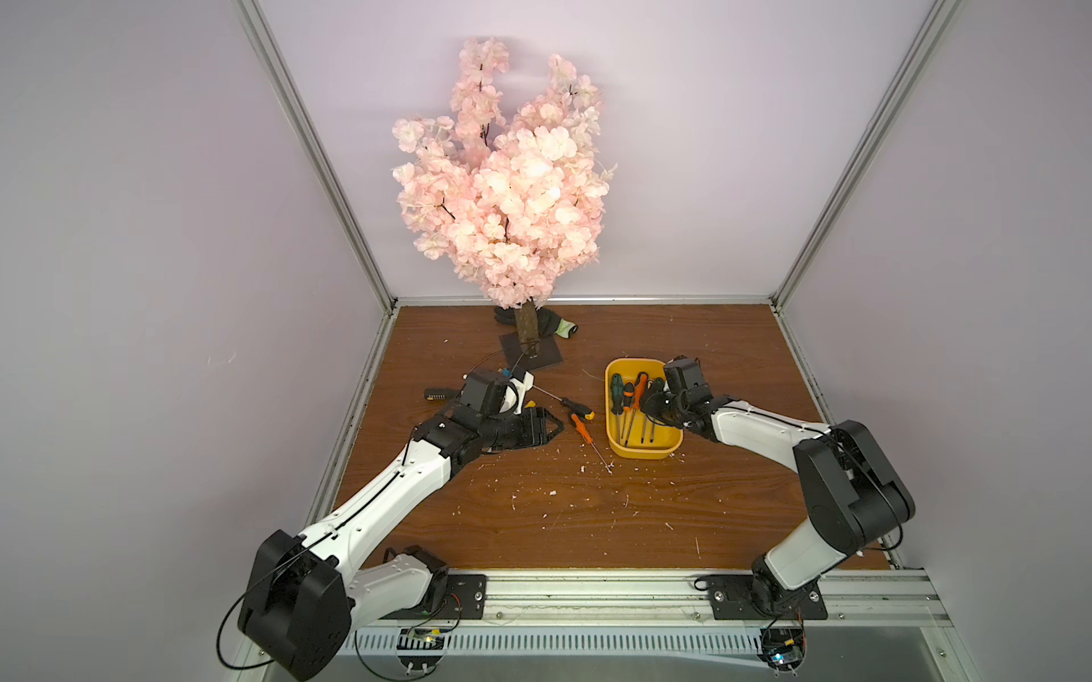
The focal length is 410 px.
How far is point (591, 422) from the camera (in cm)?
97.5
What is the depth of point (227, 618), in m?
0.40
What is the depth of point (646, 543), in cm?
80.7
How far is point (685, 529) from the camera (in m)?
0.83
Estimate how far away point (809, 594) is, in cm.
74.5
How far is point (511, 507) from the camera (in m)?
0.86
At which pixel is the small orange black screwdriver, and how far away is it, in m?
(628, 393), 1.003 m
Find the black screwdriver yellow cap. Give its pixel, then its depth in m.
(590, 416), 0.966 m
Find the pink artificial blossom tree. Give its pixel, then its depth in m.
(515, 198), 0.623 m
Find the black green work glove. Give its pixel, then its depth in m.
(550, 324), 1.157 m
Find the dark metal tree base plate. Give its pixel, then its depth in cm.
(547, 354), 111.3 cm
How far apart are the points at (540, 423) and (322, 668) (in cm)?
40.6
